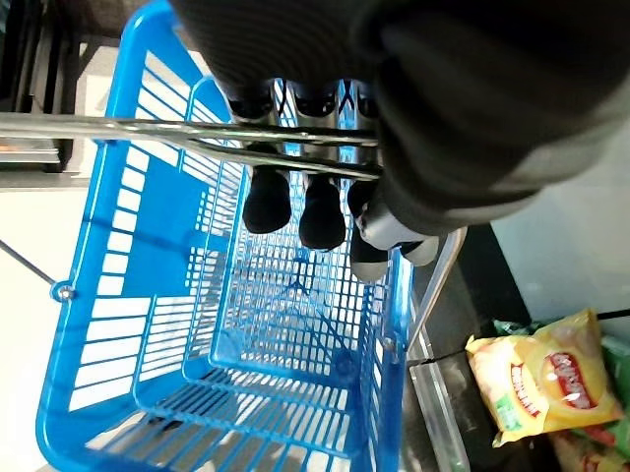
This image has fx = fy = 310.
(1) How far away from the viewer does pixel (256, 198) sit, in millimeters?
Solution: Looks like 126 millimeters.
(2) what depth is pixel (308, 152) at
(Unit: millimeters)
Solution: Roughly 119 millimeters from the viewpoint.
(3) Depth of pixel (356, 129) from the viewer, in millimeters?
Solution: Pixel (356, 129) sits about 102 millimeters away.
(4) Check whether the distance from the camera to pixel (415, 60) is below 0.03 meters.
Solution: no
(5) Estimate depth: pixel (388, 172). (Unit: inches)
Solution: 2.9 inches or so.
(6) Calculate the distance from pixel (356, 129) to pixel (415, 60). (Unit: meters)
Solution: ~0.051 meters
